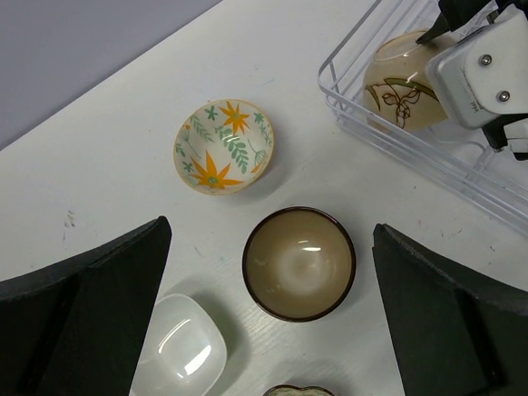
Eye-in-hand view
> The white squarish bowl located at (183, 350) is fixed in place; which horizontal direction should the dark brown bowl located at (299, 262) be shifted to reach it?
left
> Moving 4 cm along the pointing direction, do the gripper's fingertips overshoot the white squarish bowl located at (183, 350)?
yes
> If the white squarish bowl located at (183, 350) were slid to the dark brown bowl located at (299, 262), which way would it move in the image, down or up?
up
